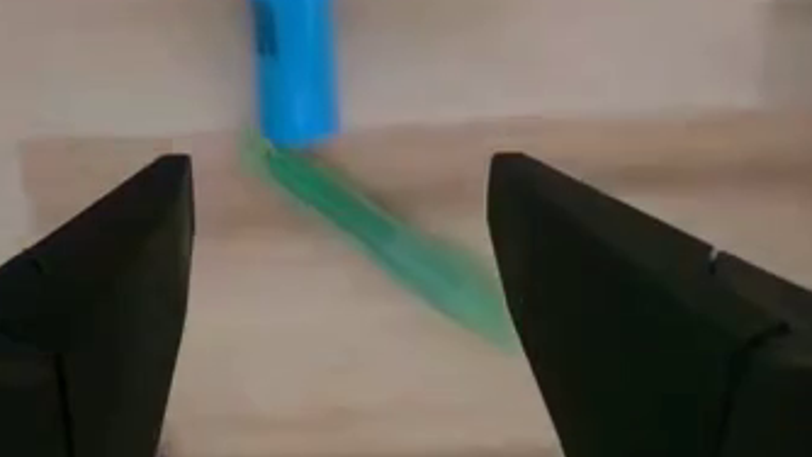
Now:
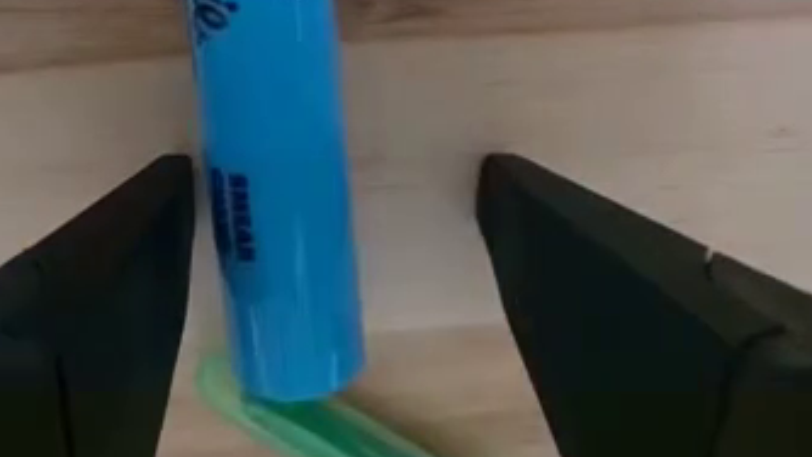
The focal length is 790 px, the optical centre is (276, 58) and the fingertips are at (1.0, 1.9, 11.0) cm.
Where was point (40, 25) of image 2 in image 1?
out of view
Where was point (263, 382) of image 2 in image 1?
[279, 127]
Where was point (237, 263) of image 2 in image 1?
[267, 58]
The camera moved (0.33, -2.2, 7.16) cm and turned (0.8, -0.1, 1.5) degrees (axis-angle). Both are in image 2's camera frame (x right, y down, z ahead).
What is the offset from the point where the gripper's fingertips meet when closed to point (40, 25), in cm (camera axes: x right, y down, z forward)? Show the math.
Match in image 1: out of view, so can't triangulate
Depth by eye ≈ 10.0 cm
Right of the camera = (x - centre x) · depth / focal length = (40 - 276) · 10.0 / 790 = -3.0 cm
Down from the camera = (y - centre y) · depth / focal length = (25 - 58) · 10.0 / 790 = -0.4 cm
From the fingertips = (right, down, depth) - fingertips = (-3.0, -0.4, 10.0) - (1.0, 1.9, 11.0) = (-4.0, -2.3, -1.0) cm
Would the fingertips close on that exact spot? no
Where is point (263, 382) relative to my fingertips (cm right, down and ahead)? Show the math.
Match in image 1: (279, 127)
Lens distortion: small
With the camera's turn undone = (279, 127) rotated by (-0.8, 0.1, -1.5) degrees = (282, 138)
Parallax in y = 138 - 382 = -244 px
Pixels from centre = 138 - 58 = 80 px
Depth = (focal length · move down - pixels from centre · move ahead) / parallax = (790 · (-2.2) - 80 · 7.16) / (-244) = (-1738 - 572.8) / (-244) = -2310.8 / (-244) = 9.5 cm
Right of the camera = (x - centre x) · depth / focal length = (263 - 276) · 9.5 / 790 = -0.2 cm
Down from the camera = (y - centre y) · depth / focal length = (382 - 58) · 9.5 / 790 = 3.9 cm
From the fingertips = (right, down, depth) - fingertips = (-0.2, 3.9, 9.5) - (1.0, 1.9, 11.0) = (-1.2, 2.0, -1.5) cm
Would the fingertips close on that exact spot? maybe
